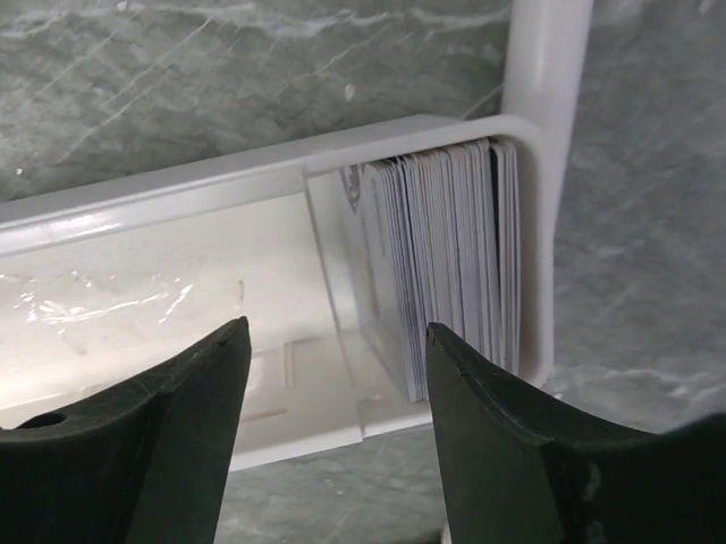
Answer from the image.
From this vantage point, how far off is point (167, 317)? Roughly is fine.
20 cm
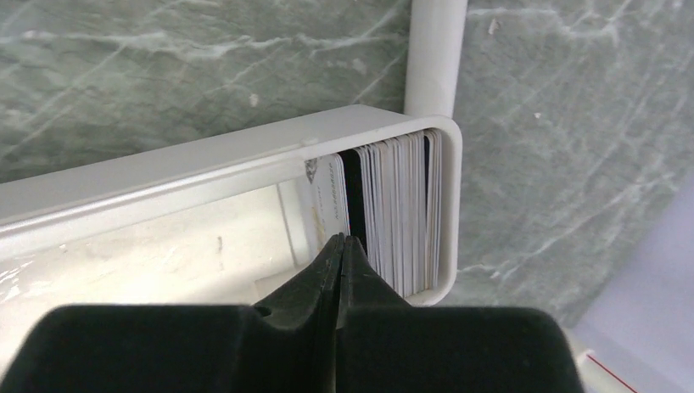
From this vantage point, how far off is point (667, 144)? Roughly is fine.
34 cm
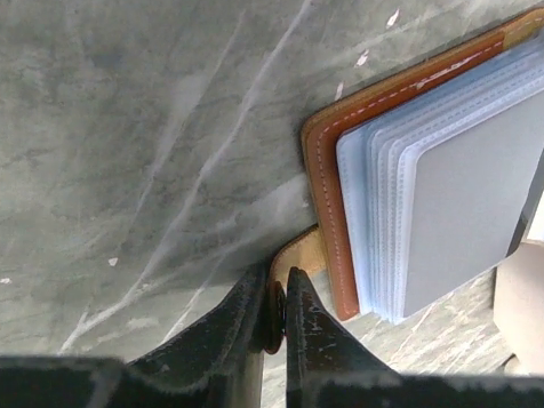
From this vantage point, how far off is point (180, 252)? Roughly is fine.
13 cm
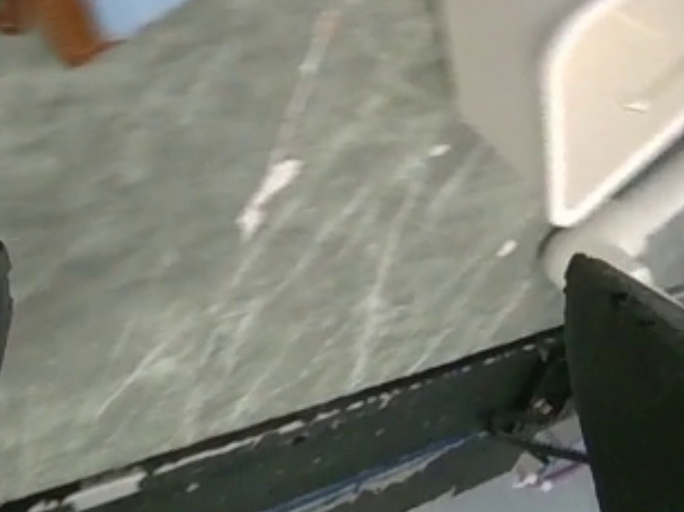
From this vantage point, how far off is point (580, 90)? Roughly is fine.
34 cm
